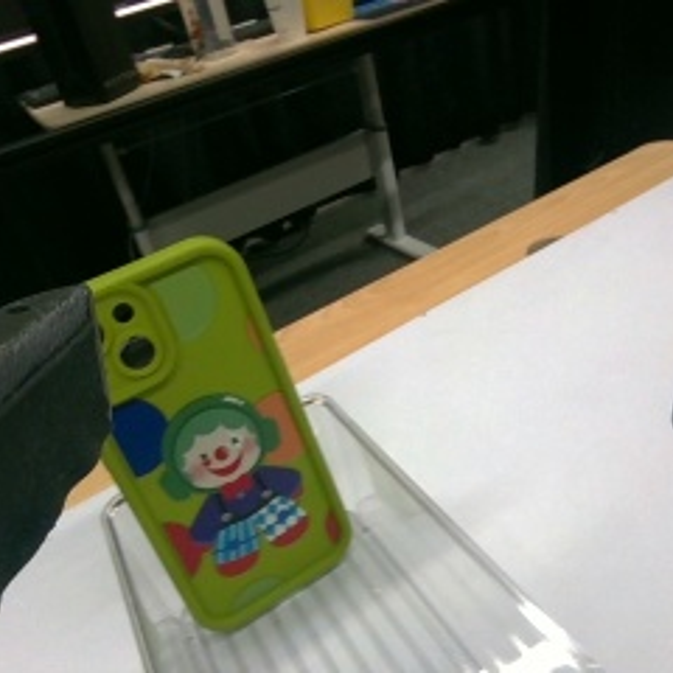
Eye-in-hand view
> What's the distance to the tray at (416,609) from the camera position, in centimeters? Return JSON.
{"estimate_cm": 24.8}
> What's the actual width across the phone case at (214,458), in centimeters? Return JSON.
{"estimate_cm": 7.4}
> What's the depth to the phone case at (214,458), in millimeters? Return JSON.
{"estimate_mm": 234}
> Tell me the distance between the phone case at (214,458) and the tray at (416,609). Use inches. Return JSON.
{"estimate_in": 4.1}
